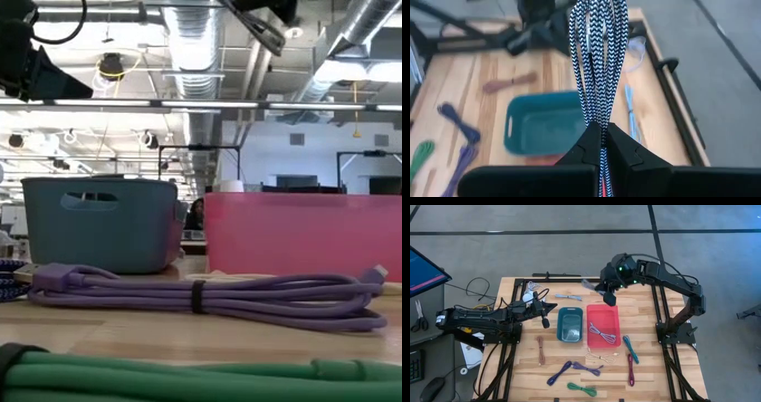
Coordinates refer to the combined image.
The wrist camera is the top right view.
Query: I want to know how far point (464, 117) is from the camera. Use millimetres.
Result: 478 mm
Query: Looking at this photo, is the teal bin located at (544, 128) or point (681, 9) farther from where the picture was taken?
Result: Point (681, 9)
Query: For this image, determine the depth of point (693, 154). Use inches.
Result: 16.8 in
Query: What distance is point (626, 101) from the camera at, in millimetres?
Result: 508 mm
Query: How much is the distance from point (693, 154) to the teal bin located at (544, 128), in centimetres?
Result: 37.2 cm
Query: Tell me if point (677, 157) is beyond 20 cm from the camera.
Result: Yes
